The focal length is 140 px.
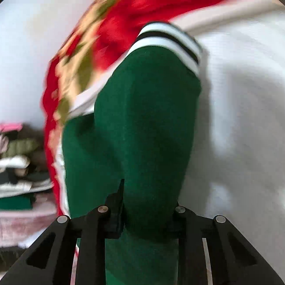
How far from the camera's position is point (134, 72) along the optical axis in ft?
0.265

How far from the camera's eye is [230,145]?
4.65 inches

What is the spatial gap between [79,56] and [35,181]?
140.4 cm

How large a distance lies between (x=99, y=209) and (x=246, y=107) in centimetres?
15.9

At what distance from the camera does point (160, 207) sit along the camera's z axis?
76mm

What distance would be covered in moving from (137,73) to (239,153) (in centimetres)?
12.3

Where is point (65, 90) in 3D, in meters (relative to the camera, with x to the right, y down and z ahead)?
(-0.295, -0.203, 0.420)

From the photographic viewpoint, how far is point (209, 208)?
0.434 feet

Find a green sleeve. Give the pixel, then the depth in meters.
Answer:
[146,131], 0.077 meters

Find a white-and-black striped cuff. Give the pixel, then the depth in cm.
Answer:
(168, 41), 9.4 cm

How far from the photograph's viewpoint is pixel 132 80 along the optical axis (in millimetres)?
81

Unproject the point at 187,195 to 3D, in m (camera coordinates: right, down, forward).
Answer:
(0.057, 0.067, 0.151)

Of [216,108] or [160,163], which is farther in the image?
[216,108]

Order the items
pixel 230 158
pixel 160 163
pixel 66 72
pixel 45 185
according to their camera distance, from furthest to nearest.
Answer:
pixel 45 185 → pixel 66 72 → pixel 230 158 → pixel 160 163

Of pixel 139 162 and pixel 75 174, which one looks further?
pixel 75 174

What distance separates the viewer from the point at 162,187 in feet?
0.252

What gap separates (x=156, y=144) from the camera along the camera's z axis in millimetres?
77

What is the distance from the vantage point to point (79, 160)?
13.7cm
